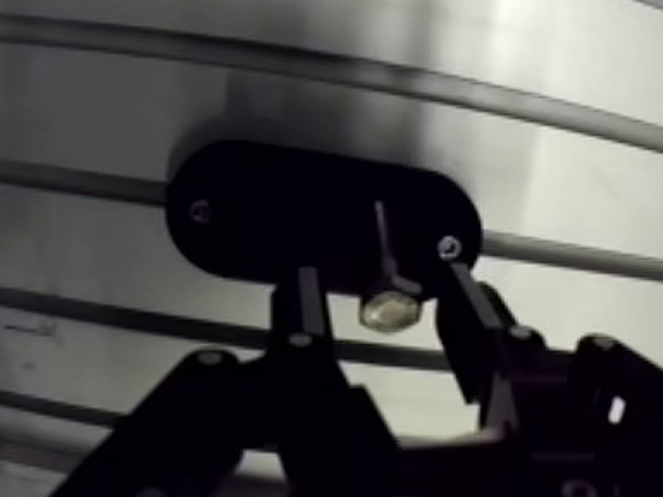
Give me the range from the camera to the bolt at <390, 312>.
177 mm
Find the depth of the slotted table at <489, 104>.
213 mm
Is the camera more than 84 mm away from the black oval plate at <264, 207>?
yes
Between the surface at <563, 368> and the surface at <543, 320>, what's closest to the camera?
the surface at <563, 368>
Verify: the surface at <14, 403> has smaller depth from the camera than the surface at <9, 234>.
no
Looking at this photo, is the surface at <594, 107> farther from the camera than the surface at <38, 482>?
no
